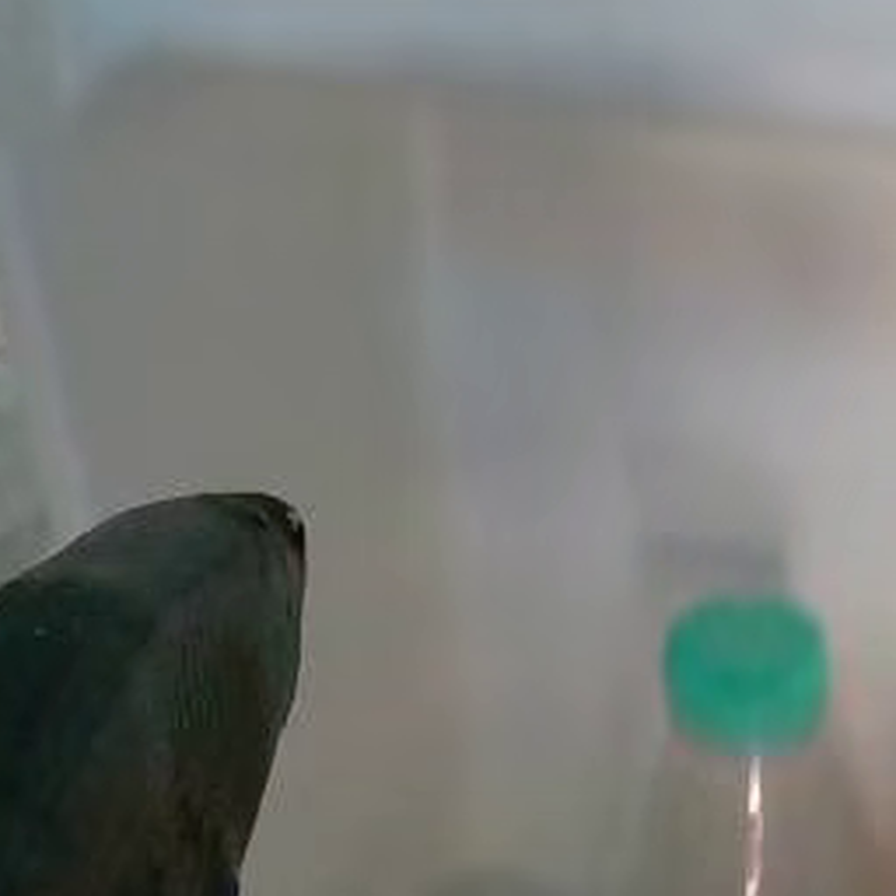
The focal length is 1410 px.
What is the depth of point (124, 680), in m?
0.068
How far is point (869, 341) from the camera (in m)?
0.242
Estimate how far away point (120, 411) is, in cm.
23.7
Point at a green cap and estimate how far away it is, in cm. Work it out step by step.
Position in the image: (747, 659)
Opposite edges: (666, 673), (827, 673)
Size in pixels = 827 − 666 = 161 px
Actual size ≈ 2.8 cm
Depth = focal length × actual size / size in pixels = 1410 × 2.8 / 161 = 24.5 cm
